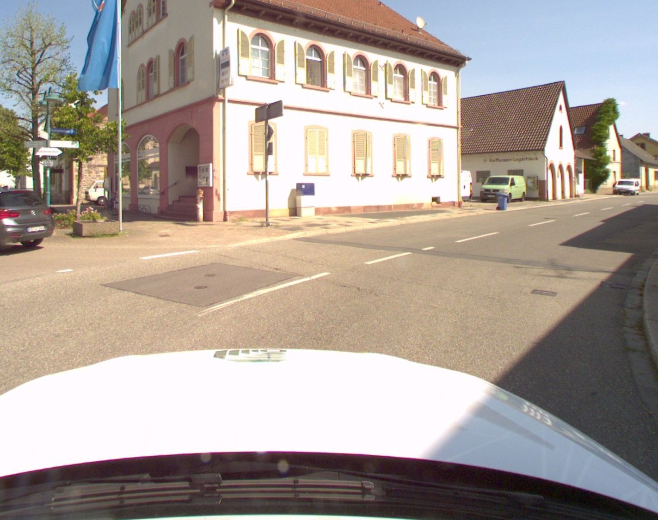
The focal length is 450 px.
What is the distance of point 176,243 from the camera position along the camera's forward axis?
11.2 m

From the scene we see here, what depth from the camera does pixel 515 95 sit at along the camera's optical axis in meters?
42.4

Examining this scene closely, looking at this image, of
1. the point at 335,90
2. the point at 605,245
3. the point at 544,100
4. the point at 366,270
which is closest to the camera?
the point at 366,270

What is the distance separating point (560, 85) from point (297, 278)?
40.8m

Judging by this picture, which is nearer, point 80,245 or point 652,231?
point 80,245

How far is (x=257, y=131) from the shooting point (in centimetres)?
1684

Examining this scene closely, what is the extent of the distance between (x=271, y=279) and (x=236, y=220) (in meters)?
9.80

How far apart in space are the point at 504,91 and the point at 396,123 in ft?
86.6

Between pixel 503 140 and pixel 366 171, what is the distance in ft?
74.6

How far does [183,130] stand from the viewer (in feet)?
59.3

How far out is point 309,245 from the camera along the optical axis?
1139 cm

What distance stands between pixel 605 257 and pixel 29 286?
11.0 m

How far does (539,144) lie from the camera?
36805 mm

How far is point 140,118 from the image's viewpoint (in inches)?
813

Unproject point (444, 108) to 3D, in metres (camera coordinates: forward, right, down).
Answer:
(25.13, 6.18, -8.20)

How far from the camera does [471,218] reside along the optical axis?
68.9 feet

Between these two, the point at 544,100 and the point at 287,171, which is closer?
the point at 287,171

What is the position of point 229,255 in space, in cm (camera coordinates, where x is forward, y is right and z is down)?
(959, -218, -7)

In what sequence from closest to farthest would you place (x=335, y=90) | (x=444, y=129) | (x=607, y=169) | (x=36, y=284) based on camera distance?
(x=36, y=284)
(x=335, y=90)
(x=444, y=129)
(x=607, y=169)

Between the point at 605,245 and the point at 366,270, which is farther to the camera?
the point at 605,245

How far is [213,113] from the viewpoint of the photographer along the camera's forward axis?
1553 cm

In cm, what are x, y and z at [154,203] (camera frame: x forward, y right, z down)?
(2042, -840, -257)

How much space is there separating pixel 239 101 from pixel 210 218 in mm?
4575
